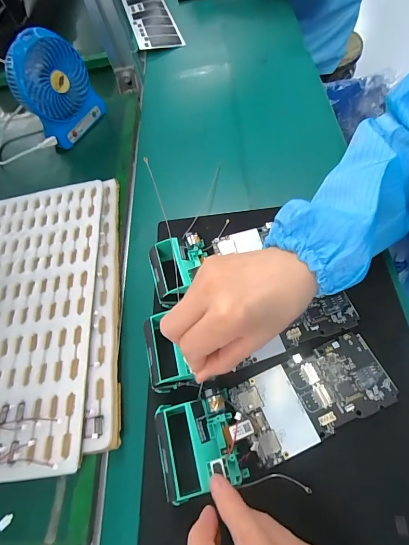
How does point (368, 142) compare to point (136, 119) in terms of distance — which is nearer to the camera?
point (368, 142)

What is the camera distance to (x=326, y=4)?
0.654 metres

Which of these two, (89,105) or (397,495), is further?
(89,105)

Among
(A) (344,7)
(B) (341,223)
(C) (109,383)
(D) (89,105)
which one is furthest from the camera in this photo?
(A) (344,7)

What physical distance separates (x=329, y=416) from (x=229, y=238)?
0.667 ft

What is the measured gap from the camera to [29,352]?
0.316 m

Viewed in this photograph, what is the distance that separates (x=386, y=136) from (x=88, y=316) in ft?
1.064

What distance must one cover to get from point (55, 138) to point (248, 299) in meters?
0.413

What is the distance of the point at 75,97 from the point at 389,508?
1.913ft

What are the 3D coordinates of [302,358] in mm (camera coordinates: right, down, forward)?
(90, 79, 289)

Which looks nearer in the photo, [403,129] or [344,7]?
[403,129]

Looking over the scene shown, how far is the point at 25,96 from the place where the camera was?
0.419 m

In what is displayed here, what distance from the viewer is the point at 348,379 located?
274mm

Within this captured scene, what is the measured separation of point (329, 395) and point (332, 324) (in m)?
0.066

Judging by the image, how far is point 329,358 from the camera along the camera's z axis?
0.286 meters

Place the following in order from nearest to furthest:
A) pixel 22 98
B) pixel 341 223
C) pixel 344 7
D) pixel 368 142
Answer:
1. pixel 341 223
2. pixel 368 142
3. pixel 22 98
4. pixel 344 7

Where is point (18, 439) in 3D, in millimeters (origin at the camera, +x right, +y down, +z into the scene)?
(-156, 141, 279)

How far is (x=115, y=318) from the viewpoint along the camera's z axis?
1.105 ft

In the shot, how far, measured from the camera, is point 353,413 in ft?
0.859

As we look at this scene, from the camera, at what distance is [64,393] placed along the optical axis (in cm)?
29.0

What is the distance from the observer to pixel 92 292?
1.121 ft

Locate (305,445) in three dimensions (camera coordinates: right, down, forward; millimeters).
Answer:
(82, 140, 257)

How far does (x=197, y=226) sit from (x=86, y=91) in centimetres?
28.2
